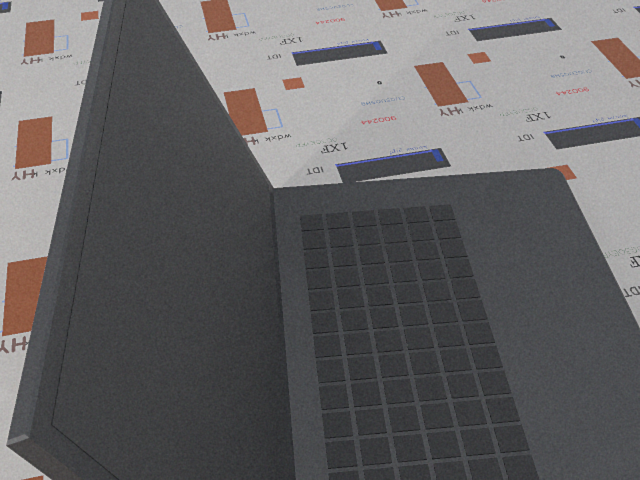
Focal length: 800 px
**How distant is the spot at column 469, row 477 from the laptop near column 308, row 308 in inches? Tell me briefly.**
Somewhere around 5.9 inches.

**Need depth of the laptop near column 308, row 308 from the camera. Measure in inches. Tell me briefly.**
20.4 inches.

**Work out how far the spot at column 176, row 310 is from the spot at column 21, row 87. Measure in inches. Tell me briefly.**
~18.3 inches

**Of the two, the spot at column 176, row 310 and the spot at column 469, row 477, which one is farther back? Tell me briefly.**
Probably the spot at column 469, row 477.

